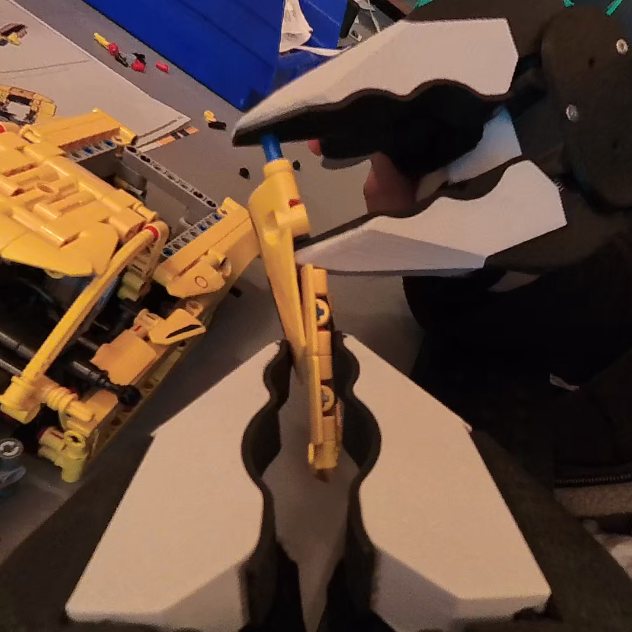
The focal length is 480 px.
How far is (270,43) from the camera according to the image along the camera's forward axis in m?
0.45

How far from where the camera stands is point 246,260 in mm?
247

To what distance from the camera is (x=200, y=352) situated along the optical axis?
0.805 ft

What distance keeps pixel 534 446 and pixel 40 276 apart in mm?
271

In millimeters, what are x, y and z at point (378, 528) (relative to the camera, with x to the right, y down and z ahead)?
(10, 34, 71)

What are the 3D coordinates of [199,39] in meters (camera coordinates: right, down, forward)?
(-0.105, -0.241, 0.473)

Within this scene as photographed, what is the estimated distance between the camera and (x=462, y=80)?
161mm

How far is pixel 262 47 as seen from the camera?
1.491 ft

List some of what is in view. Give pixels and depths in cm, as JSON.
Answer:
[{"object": "partly built yellow car", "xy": [9, 284], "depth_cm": 17.2}, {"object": "short blue axle", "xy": [274, 149], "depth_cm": 14.0}, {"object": "slim yellow sub-assembly", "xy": [320, 370], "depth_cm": 12.5}]

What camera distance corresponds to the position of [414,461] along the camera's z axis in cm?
8.5

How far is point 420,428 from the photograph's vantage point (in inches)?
3.69

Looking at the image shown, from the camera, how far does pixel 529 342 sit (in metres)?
0.33
